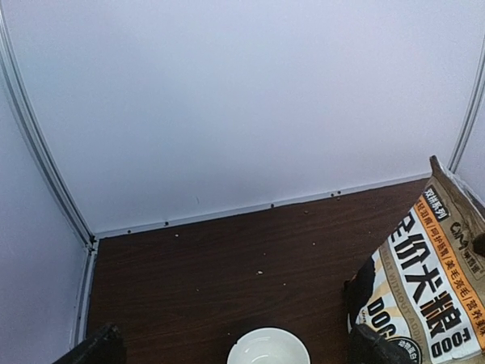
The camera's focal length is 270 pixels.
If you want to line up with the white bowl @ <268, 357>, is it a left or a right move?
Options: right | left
right
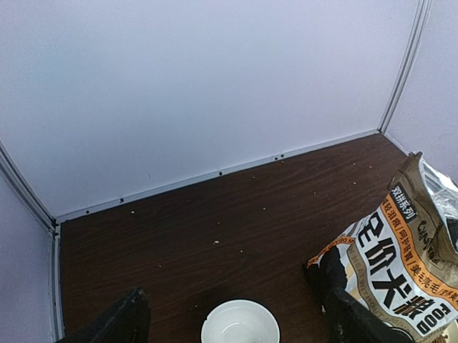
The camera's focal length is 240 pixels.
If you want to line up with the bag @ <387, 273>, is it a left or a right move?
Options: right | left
right
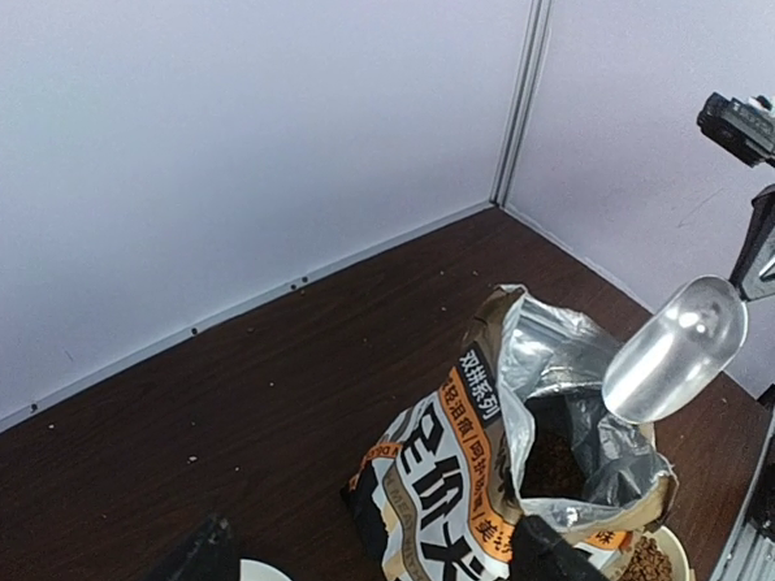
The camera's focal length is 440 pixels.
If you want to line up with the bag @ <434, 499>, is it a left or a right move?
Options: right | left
right
